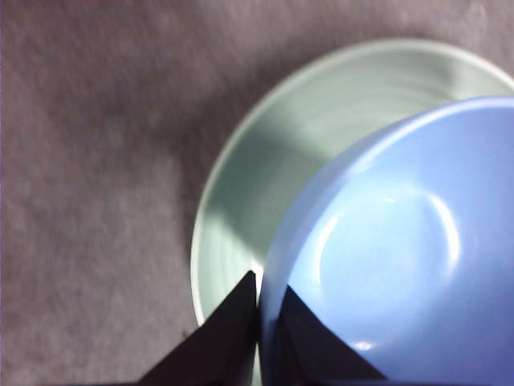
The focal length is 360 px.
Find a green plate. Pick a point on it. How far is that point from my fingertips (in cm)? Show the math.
Where the fingertips would meet: at (265, 281), depth ≈ 12.3 cm
Green plate: at (366, 86), depth ≈ 17.8 cm
Ahead = object depth − fingertip depth = 17.8 − 12.3 = 5.5 cm
Right of the fingertips ≈ 4.9 cm
Down from the fingertips ≈ -8.2 cm
Distance = √(ahead² + right² + down²) = √(5.5² + 4.9² + (-8.2)²) = 11.0 cm
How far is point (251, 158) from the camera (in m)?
0.174
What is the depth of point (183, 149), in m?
0.182
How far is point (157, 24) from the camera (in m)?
0.173
